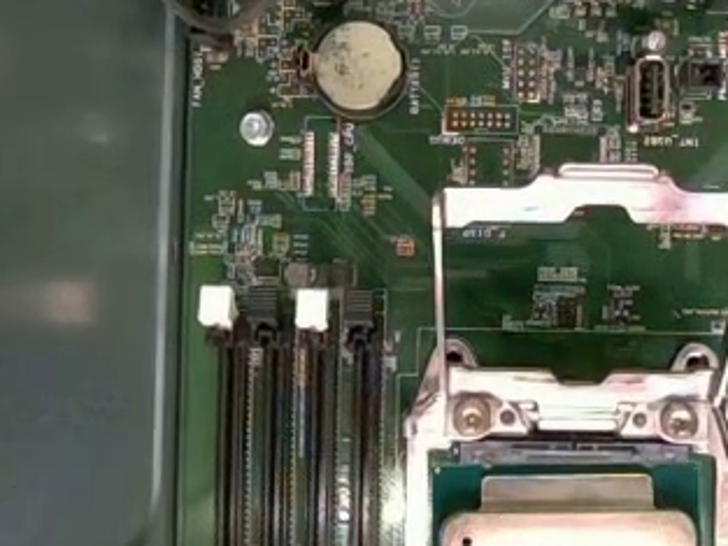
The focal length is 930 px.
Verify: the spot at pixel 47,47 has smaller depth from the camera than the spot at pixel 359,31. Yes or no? yes
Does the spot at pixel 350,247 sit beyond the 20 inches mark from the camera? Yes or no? no
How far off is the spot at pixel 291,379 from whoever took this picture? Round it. 8 inches
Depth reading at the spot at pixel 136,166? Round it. 8 inches
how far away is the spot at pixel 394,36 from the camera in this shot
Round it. 8 inches
